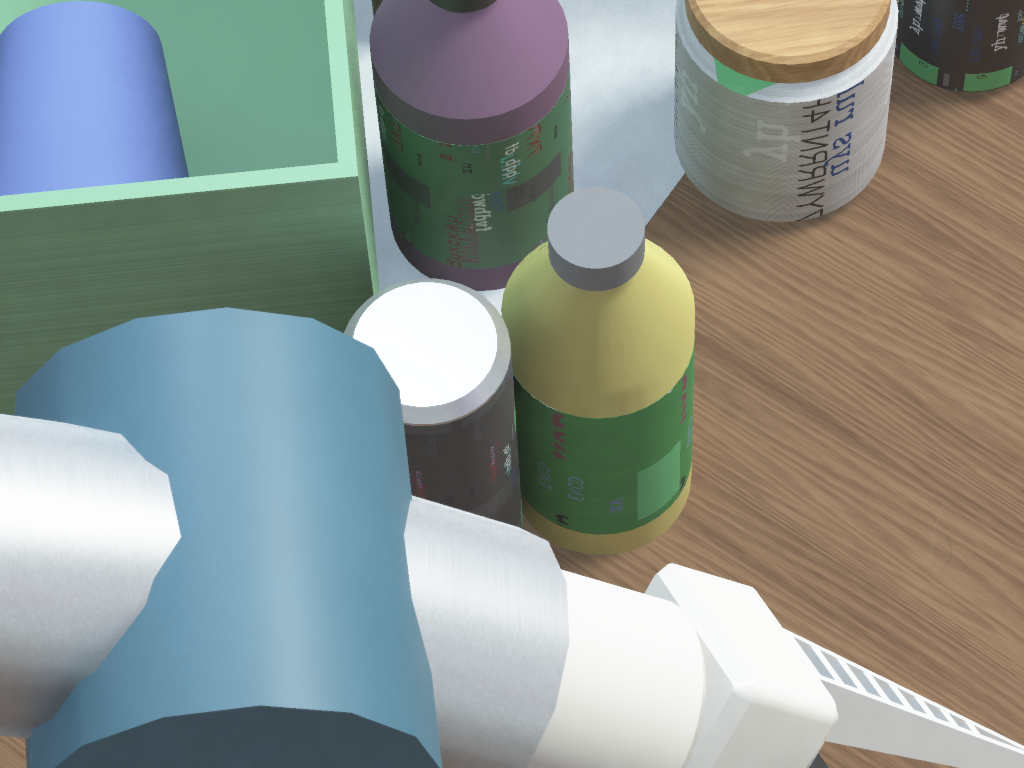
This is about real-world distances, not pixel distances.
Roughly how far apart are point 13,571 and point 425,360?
37.2cm

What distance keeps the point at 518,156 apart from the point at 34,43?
179 millimetres

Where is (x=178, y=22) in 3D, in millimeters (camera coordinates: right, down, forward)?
(-126, -137, 1274)

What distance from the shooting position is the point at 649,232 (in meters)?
1.22

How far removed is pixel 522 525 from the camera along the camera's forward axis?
1.15 meters

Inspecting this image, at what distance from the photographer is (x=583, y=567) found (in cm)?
115.4

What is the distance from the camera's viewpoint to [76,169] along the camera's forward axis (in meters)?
1.14

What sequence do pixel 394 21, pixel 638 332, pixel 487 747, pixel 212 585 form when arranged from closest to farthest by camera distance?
pixel 212 585
pixel 487 747
pixel 638 332
pixel 394 21

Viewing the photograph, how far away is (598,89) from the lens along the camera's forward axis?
1.25 metres

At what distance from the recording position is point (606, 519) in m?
1.13

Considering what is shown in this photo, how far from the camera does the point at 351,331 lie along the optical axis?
1.05m

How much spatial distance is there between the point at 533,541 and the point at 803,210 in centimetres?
46.6

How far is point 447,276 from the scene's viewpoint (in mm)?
1207

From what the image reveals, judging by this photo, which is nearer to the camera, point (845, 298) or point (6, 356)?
point (6, 356)

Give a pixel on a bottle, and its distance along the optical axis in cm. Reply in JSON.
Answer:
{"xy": [601, 377], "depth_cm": 105.9}

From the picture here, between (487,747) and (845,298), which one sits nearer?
(487,747)

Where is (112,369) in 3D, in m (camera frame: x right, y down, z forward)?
(-0.086, -0.003, 0.726)

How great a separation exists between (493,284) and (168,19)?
17.3 centimetres
